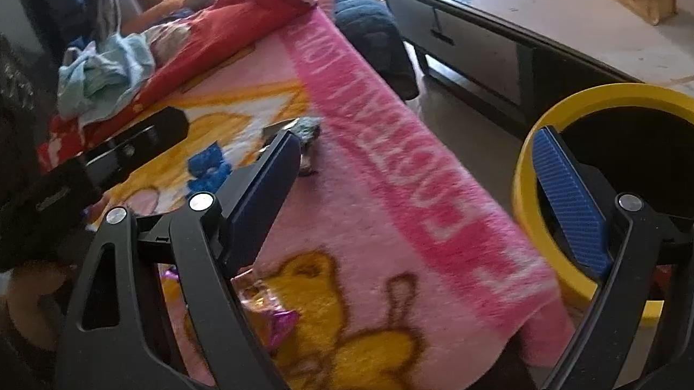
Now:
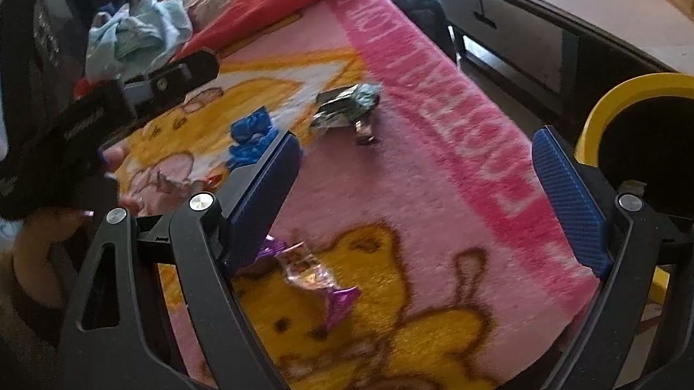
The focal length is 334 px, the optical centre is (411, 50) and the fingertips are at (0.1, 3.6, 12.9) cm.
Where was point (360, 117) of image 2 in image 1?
[300, 149]
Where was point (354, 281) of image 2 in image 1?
[298, 304]
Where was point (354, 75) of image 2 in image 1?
[298, 107]
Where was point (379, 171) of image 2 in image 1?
[319, 200]
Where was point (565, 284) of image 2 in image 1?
[494, 308]
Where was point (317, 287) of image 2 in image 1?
[263, 310]
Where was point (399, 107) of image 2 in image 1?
[339, 137]
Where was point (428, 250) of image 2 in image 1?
[363, 275]
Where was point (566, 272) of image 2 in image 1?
[495, 297]
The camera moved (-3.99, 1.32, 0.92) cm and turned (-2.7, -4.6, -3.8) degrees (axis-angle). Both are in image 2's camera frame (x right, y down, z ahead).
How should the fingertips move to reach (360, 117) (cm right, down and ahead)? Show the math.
In image 1: (300, 149)
Lens distortion: too large to triangulate
Estimated depth ≈ 29.4 cm
Right of the camera ≈ -4.6 cm
Down from the camera ≈ 6.0 cm
From the fingertips = (right, down, depth) - fingertips = (-4.6, 6.0, 29.4) - (0.1, 3.6, 12.9) = (-4.7, 2.4, 16.5) cm
Between the fingers? no
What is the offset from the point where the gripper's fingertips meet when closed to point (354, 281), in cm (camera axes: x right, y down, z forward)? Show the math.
In image 1: (298, 304)
Lens distortion: too large to triangulate
Estimated depth ≈ 18.5 cm
Right of the camera ≈ -3.9 cm
Down from the camera ≈ 15.8 cm
From the fingertips = (right, down, depth) - fingertips = (-3.9, 15.8, 18.5) - (0.1, 3.6, 12.9) = (-4.0, 12.2, 5.6) cm
Between the fingers? no
